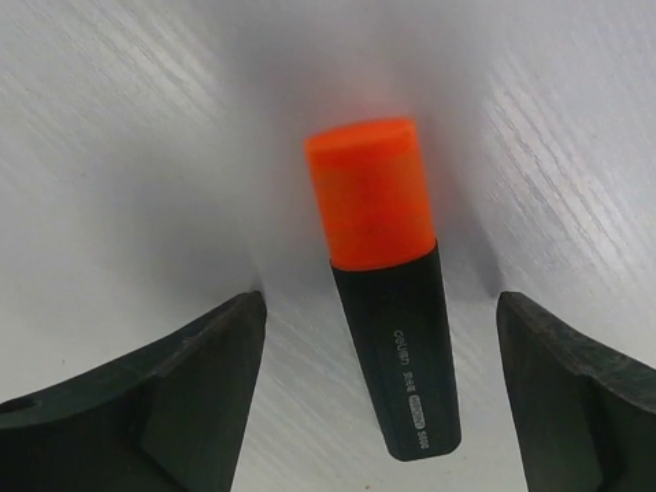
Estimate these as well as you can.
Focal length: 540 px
**Jaw opening for the orange cap at (364, 165)? Use mm.**
25 mm

